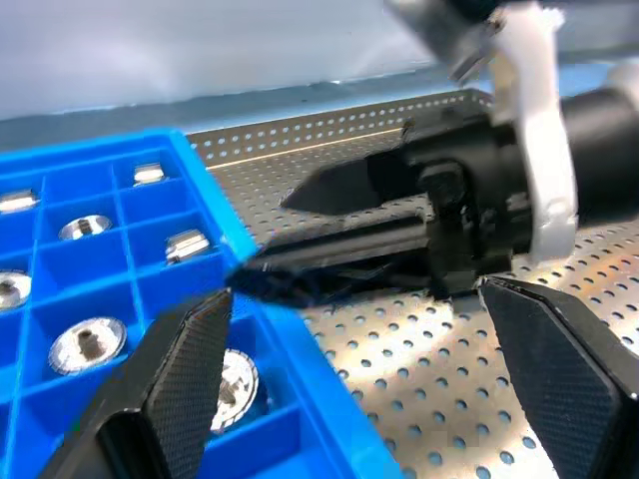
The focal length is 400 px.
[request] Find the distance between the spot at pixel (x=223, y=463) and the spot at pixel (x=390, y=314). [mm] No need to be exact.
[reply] 131 millimetres
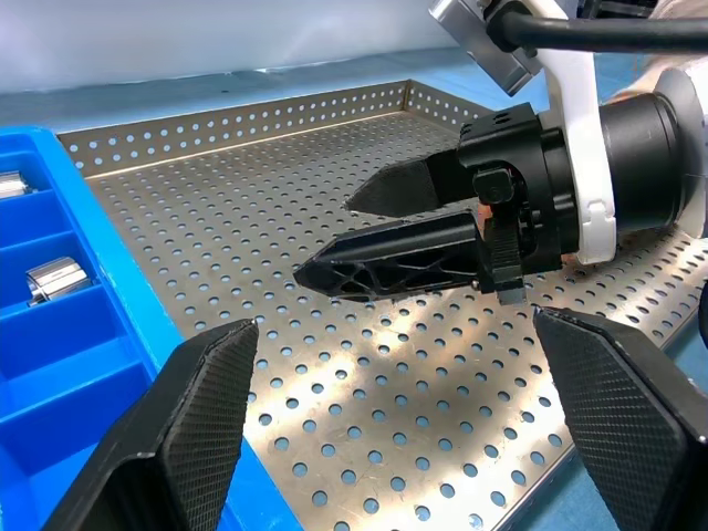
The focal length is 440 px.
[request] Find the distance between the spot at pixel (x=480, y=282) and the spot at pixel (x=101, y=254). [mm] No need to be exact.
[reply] 165 millimetres
